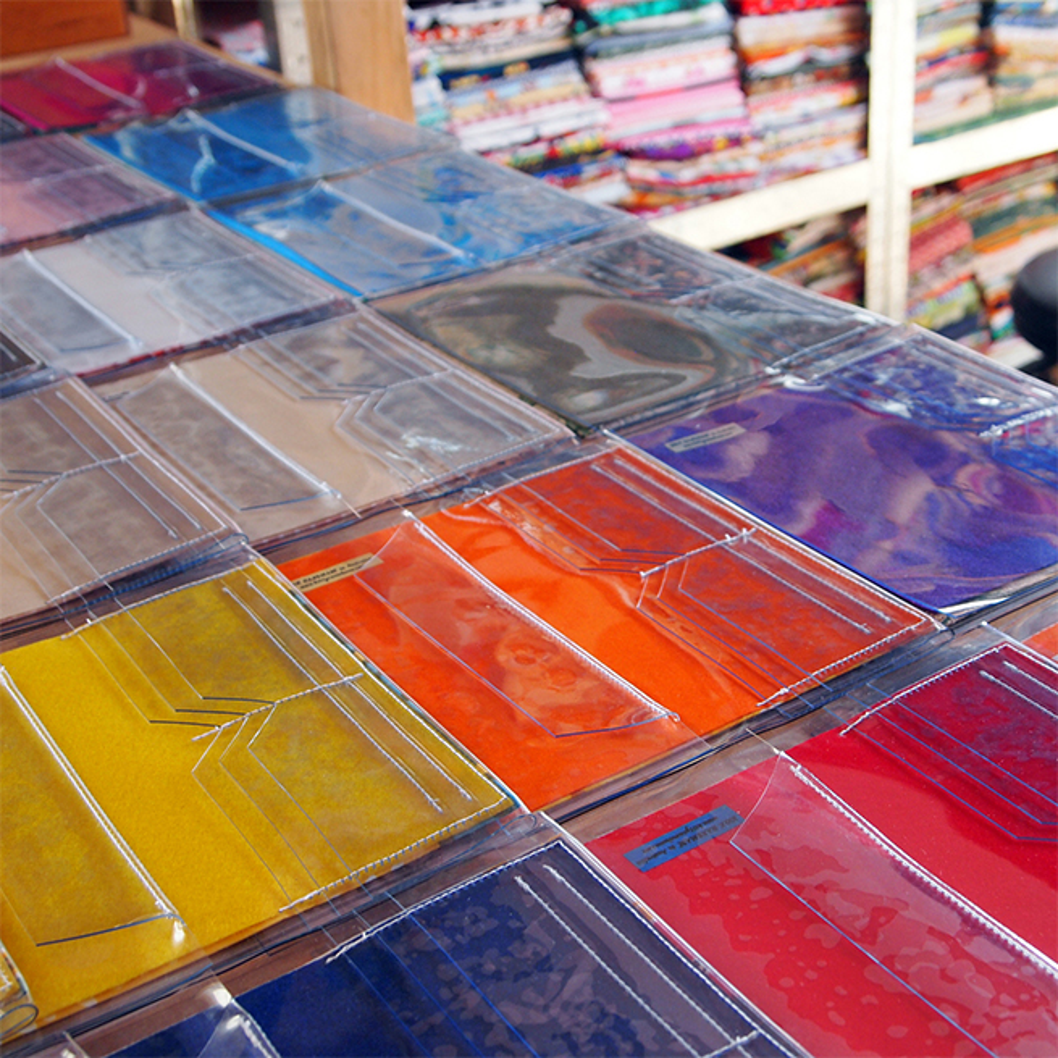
the clear plastic sleeve at (596, 621) camera distance	63 cm
the yellow sticker label at (336, 572) observed depth	67 cm
distance from camera to the wallet card slot at (501, 640)	63 cm
proximity winner the spot at (588, 420) vs the spot at (666, 717)	the spot at (666, 717)
Euclidean the wallet card slot at (501, 640)–the clear plastic sleeve at (596, 621)	3 cm
the yellow sticker label at (336, 572) → the spot at (989, 556) length	22 cm
the spot at (989, 556) camera distance	65 cm
